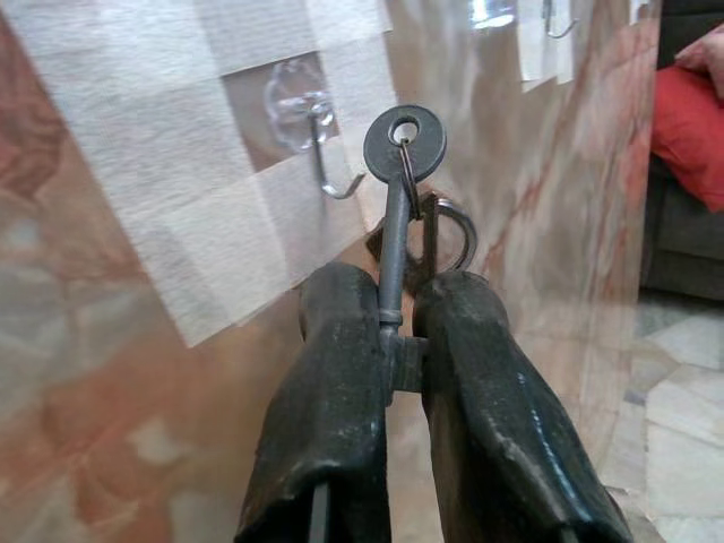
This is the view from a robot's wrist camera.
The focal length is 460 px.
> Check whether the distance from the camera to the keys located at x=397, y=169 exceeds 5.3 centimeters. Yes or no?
Yes
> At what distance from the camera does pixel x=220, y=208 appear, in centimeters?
10.4 centimeters
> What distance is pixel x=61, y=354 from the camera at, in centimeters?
8.3 centimeters
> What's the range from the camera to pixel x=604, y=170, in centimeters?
39.9 centimeters
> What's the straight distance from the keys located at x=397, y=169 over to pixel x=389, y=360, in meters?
0.049 meters
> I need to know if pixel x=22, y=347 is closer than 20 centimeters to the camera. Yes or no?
Yes
